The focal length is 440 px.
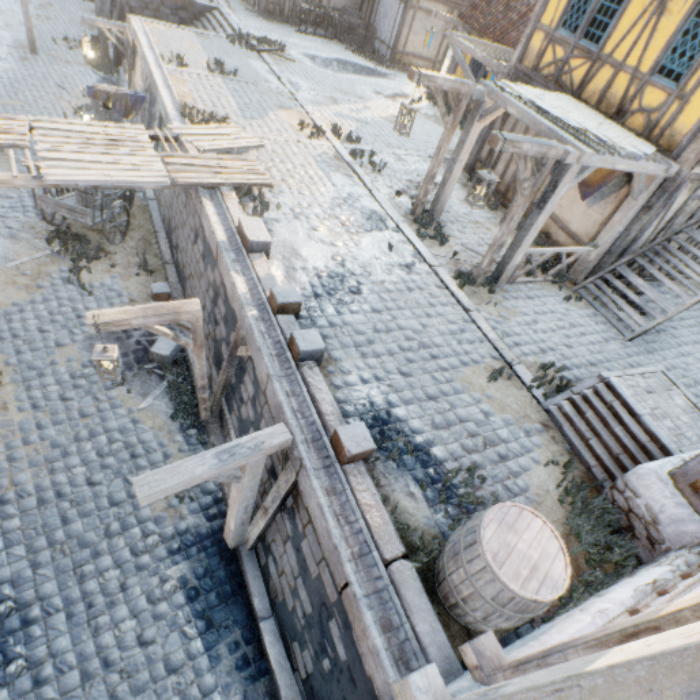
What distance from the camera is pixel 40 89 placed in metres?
17.3

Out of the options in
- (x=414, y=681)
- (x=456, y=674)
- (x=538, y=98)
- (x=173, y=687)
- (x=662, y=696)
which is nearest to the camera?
(x=662, y=696)

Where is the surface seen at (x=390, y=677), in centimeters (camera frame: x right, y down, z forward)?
(37, 303, 394)

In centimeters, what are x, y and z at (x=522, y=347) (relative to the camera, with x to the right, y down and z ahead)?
(329, -3, 827)

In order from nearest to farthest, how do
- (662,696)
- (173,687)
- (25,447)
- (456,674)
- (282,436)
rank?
(662,696), (456,674), (282,436), (173,687), (25,447)

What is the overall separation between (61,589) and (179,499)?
2.04 metres

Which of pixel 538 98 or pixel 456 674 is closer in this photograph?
pixel 456 674

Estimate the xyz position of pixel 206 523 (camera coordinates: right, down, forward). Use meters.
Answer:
(-2.55, 3.09, 7.69)

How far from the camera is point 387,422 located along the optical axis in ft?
20.1

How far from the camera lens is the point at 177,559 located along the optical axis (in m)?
7.18

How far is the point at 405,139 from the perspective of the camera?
48.4 feet

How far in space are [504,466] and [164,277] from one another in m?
9.85

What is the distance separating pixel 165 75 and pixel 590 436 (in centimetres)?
1408

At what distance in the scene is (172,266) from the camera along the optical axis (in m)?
11.6

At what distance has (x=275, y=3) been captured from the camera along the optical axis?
21426 mm

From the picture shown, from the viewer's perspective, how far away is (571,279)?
35.5 feet

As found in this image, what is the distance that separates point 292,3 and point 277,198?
18.1 metres

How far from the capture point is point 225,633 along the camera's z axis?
6.54 metres

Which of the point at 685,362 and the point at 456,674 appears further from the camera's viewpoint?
the point at 685,362

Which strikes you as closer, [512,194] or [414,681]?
[414,681]

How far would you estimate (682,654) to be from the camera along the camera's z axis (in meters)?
1.45

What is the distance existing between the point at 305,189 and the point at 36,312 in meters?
6.68

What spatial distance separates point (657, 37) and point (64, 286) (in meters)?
14.2
